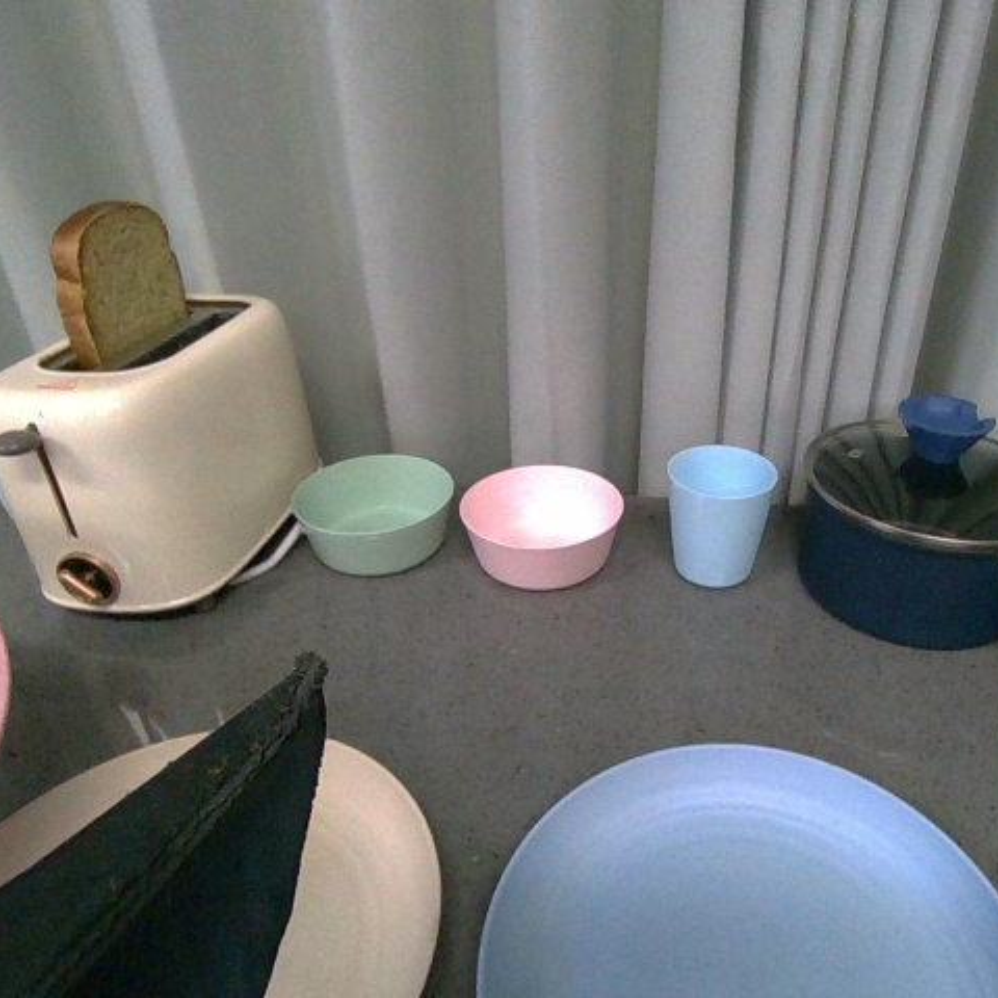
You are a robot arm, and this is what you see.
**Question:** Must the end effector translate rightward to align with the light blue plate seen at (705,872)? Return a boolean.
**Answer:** true

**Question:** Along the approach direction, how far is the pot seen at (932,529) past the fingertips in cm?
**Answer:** approximately 34.5 cm

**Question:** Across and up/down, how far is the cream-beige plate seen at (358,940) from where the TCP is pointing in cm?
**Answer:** 10.8 cm to the left / 26.2 cm down

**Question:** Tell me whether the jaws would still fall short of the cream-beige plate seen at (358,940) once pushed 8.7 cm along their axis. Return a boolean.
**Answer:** true

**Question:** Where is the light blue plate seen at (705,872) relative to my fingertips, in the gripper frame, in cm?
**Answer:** 4.4 cm to the right / 27.0 cm down / 17.3 cm forward

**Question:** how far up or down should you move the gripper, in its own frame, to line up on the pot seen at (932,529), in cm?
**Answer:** 18.7 cm down

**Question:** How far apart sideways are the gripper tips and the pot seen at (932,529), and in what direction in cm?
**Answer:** 19.3 cm to the right

